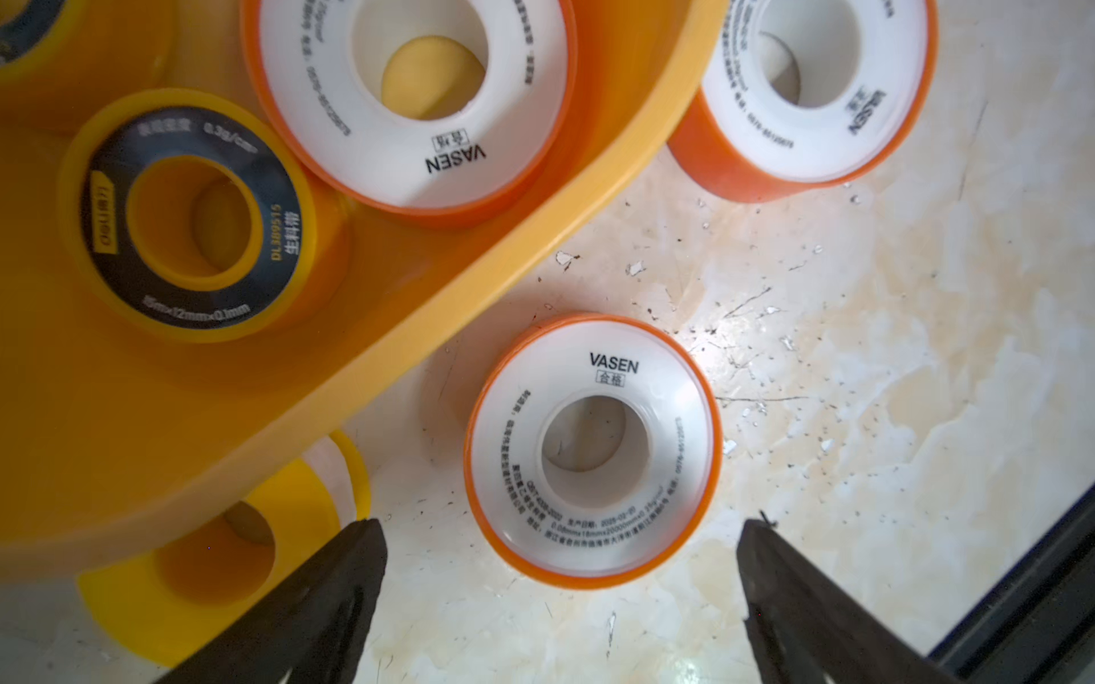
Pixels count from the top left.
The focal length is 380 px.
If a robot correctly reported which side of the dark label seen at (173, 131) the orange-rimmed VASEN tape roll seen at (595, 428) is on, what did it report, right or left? Right.
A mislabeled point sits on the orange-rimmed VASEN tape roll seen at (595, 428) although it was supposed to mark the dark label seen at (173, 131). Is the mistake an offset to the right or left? Right.
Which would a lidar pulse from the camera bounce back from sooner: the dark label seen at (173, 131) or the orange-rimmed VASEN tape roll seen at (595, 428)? The dark label.
